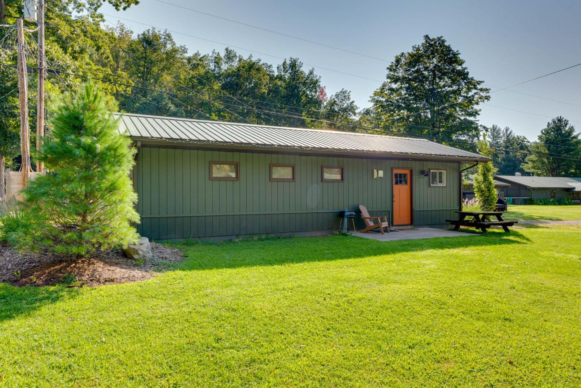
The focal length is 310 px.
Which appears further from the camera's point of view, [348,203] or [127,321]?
[348,203]

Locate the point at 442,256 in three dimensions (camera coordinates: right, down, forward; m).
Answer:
(2.88, 1.18, 5.93)

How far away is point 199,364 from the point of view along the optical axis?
2264mm

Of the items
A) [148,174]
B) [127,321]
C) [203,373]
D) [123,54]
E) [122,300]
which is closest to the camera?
[203,373]

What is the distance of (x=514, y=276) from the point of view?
4543 mm

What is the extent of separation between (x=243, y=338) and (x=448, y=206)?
1029cm

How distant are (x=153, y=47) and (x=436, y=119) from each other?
24.1 meters

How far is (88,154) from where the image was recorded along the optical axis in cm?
408

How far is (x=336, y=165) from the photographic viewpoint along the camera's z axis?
9.02 meters

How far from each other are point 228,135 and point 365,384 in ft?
22.3

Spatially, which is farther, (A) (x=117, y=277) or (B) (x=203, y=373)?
(A) (x=117, y=277)

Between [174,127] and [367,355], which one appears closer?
[367,355]

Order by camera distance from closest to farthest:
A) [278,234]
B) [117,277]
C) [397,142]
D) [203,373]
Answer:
[203,373] → [117,277] → [278,234] → [397,142]

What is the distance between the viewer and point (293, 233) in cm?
847

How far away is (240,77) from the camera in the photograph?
91.5 ft

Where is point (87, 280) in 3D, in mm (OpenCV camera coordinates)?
(-2606, 1112, 4012)

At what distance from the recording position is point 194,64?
27.9 m

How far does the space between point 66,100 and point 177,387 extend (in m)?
3.92

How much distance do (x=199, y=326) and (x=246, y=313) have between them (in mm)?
485

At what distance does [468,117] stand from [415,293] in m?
26.0

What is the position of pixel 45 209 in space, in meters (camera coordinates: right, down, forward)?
(-3.17, 0.21, 4.05)

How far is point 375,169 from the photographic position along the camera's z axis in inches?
378

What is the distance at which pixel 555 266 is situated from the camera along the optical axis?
5.12 metres
